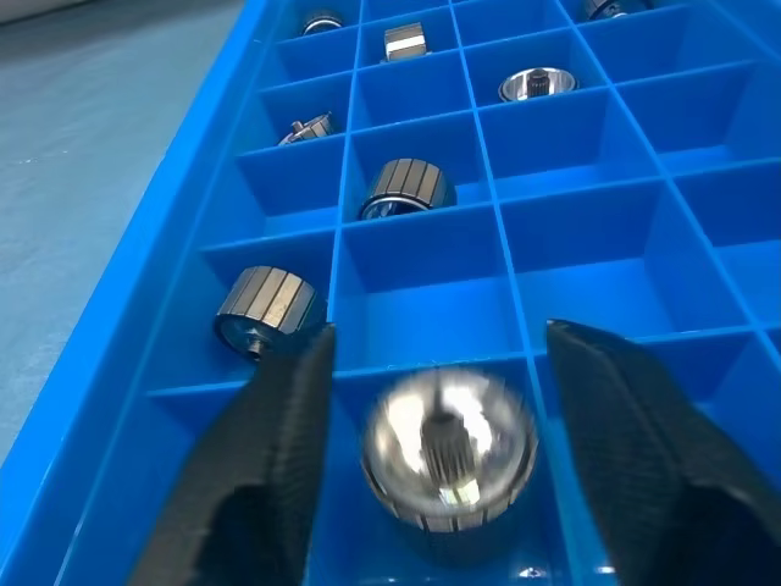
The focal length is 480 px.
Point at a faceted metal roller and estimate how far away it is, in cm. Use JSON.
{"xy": [272, 308], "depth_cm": 15.0}
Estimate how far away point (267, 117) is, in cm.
24.2
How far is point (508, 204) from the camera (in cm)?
15.5
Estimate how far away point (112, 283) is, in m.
0.133
